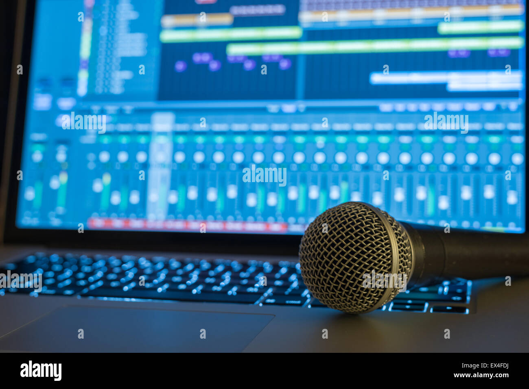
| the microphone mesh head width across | 51mm |
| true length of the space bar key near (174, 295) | 91mm |
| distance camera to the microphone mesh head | 335mm |
